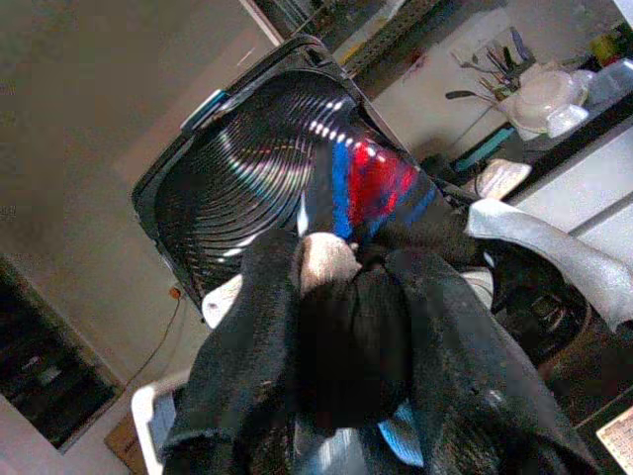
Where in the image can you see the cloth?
(367, 194)

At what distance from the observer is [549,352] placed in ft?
1.061

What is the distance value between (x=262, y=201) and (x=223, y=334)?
61.9 centimetres

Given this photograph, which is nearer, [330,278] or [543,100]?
[330,278]

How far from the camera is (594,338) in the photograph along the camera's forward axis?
30.2 cm

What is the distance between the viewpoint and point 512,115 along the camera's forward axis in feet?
3.514

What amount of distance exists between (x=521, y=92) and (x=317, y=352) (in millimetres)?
1200

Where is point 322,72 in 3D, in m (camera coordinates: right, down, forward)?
(0.014, -0.253, 0.636)

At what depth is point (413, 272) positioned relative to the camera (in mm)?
81

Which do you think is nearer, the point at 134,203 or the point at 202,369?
the point at 202,369

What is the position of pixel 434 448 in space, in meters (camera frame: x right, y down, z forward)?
(0.019, 0.034, 0.062)

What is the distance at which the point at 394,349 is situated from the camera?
2.89 inches

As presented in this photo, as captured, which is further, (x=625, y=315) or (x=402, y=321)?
(x=625, y=315)

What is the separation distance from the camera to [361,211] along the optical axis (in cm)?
11.8

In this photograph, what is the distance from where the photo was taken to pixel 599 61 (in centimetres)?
114.1

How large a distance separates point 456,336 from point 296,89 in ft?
2.079

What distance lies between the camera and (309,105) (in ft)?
2.108

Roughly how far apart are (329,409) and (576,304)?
34.3cm
